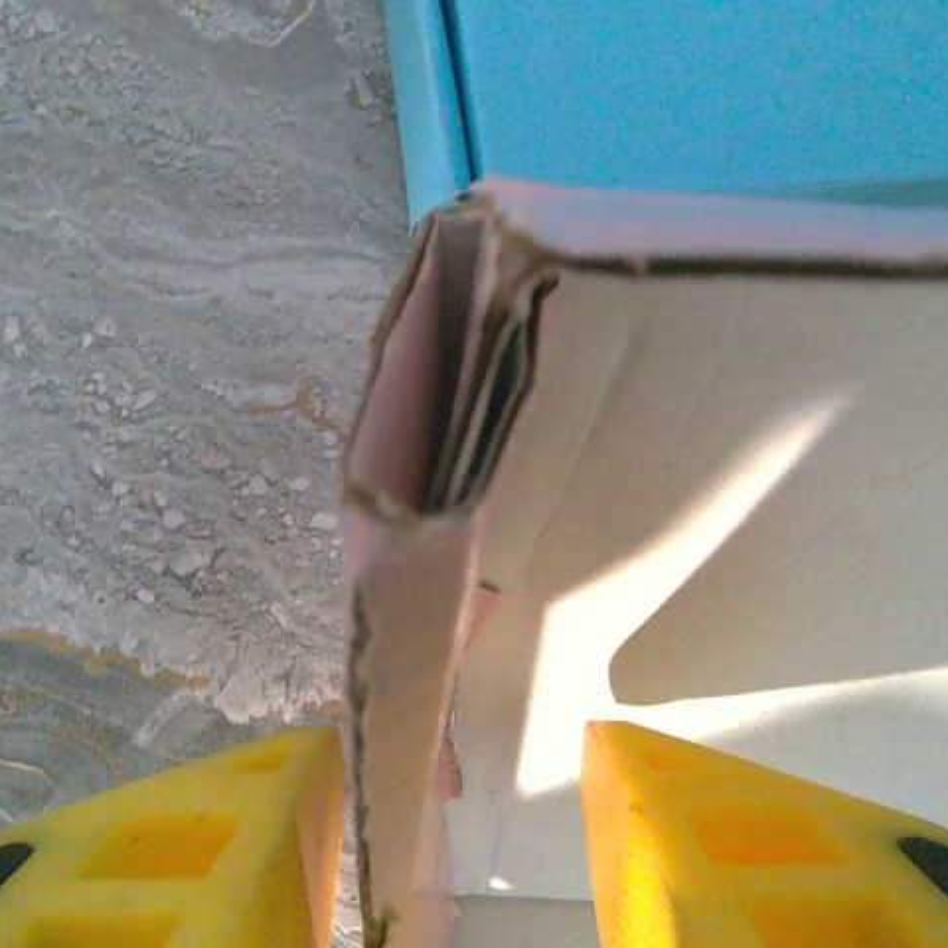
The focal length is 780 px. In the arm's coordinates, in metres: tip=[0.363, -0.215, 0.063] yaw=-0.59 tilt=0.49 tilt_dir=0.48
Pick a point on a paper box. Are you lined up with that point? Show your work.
Paper box: at (581, 93)
Where the gripper would land: (394, 668)
Offset right in the picture ≈ 0.020 m
Offset up in the picture ≈ 0.087 m
Picture right, in the arm's axes = (cos(yaw), sin(yaw)) = (cos(-0.59), sin(-0.59)) = (0.831, -0.556)
Picture up, in the arm's axes = (-sin(yaw), cos(yaw)) = (0.556, 0.831)
Move = offset right × picture right + offset up × picture up = 0.020 × (0.831, -0.556) + 0.087 × (0.556, 0.831) = (0.065, 0.061) m
Target = tip + move = (0.363, -0.215) + (0.065, 0.061) = (0.428, -0.154) m
Distance to move = √(0.065² + 0.061²) = 0.089 m
Lined up (within 0.02 m)? 0.089 ≥ 0.02, so no
